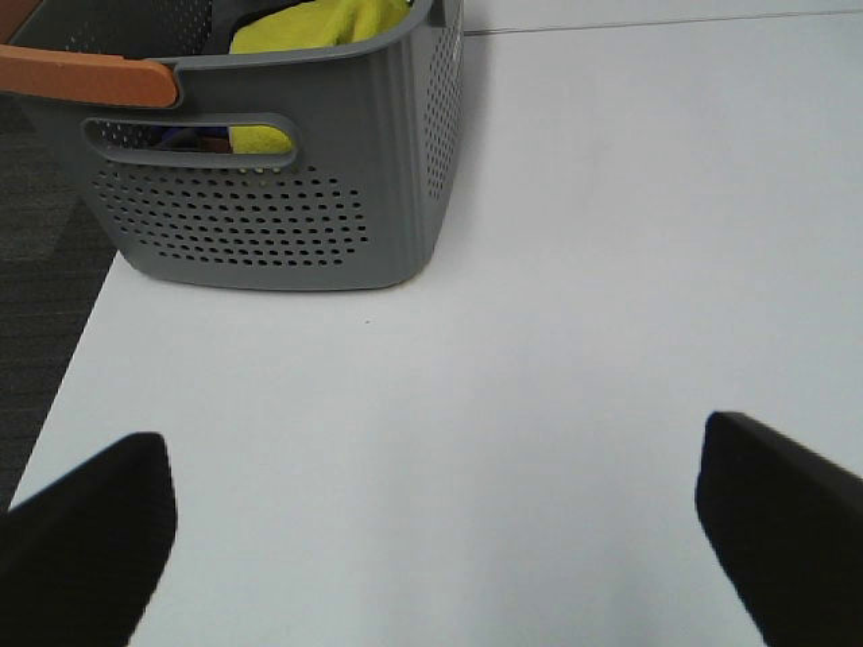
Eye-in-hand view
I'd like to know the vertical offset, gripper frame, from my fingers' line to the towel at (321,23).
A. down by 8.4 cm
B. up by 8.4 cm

B.

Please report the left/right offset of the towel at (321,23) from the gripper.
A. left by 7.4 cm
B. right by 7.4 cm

A.

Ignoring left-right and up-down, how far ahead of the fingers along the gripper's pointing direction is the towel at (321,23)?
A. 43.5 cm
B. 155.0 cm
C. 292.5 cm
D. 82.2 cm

A.

